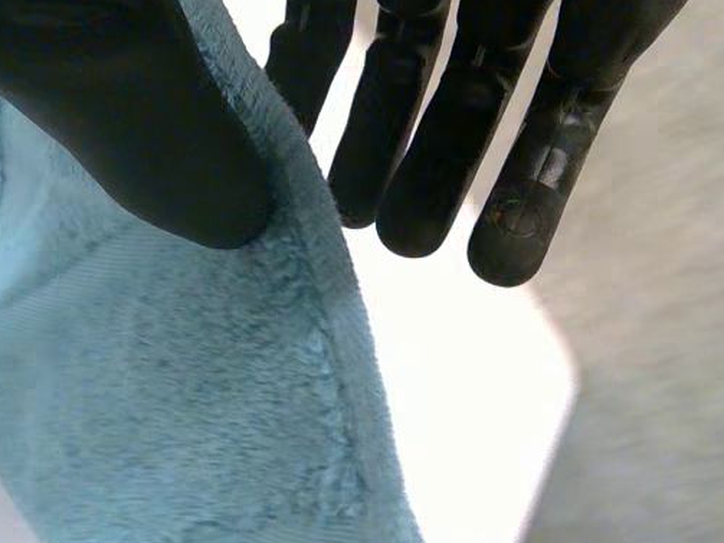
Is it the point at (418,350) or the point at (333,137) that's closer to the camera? The point at (418,350)
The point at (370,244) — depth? 52.8 cm
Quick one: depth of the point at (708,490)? 71.1 cm
